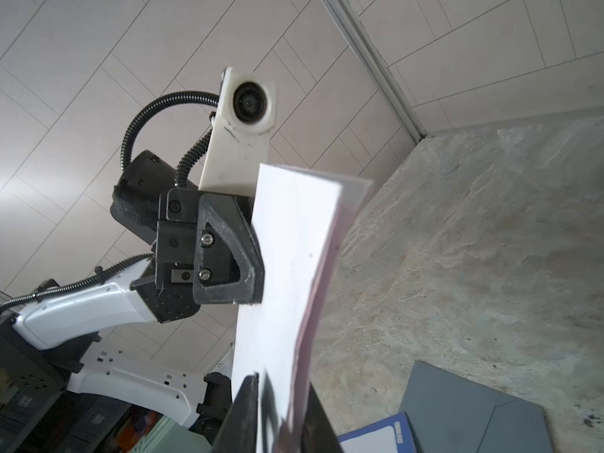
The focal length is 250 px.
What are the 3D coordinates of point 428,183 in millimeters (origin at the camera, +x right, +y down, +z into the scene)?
(280, -86, 622)

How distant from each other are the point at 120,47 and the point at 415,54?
0.660 metres

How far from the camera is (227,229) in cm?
13.0

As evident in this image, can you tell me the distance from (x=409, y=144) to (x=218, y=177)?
0.767 m

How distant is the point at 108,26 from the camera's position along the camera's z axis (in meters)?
0.528

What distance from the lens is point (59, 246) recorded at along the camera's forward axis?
55.4 centimetres

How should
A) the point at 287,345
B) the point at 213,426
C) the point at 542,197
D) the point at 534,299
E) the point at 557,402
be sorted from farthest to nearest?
1. the point at 542,197
2. the point at 213,426
3. the point at 534,299
4. the point at 557,402
5. the point at 287,345

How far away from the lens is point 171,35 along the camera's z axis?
0.570 metres

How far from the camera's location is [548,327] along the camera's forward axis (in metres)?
0.319

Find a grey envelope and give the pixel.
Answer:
[470, 415]

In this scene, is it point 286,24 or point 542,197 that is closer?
point 542,197

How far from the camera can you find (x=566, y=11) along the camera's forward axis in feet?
1.438

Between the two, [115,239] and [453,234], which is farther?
[115,239]

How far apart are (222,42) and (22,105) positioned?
0.452m

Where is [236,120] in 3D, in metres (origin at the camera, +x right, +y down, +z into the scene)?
(-0.043, -0.063, 0.164)

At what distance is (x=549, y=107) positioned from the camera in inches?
21.20

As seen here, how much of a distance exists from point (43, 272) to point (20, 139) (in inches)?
11.54

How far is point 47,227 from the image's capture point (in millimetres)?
540

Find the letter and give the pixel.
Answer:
[289, 255]
